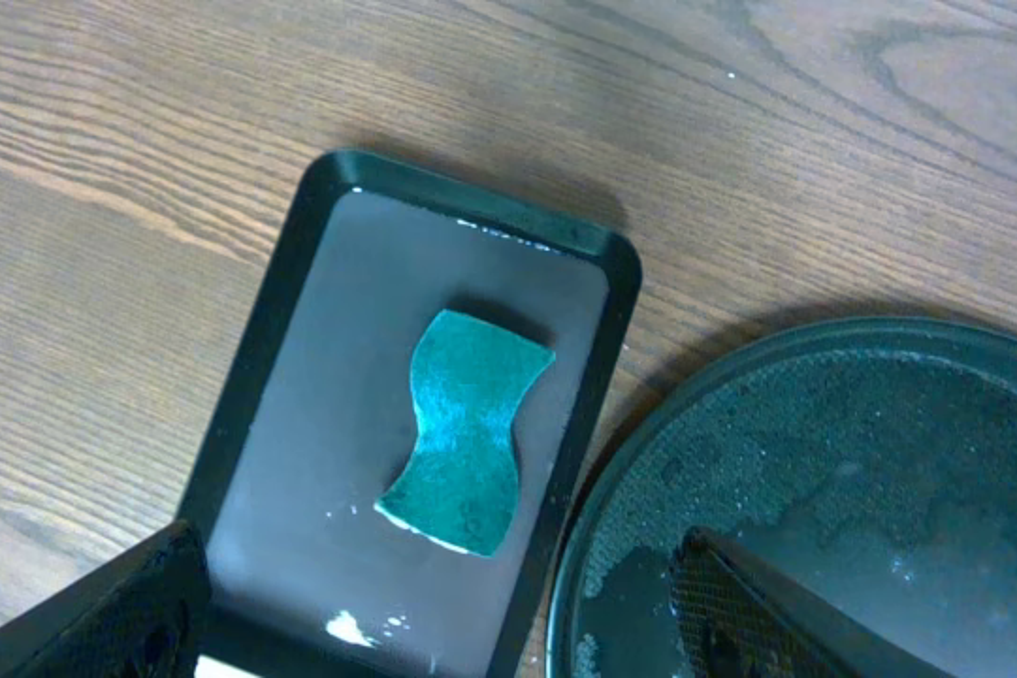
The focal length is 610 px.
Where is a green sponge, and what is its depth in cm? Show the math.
Position in the image: (479, 366)
Endpoints: (437, 541), (491, 324)
Span in the image = sqrt((491 - 437)**2 + (541 - 324)**2) = 224 px
Real span ~ 11.5 cm
Distance = focal length * real span / span in the image = 610 * 11.5 / 224 = 31.3 cm
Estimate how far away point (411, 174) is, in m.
0.34
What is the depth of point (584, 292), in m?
0.35
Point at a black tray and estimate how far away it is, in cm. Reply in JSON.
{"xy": [407, 245], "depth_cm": 36.1}
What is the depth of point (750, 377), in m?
0.34
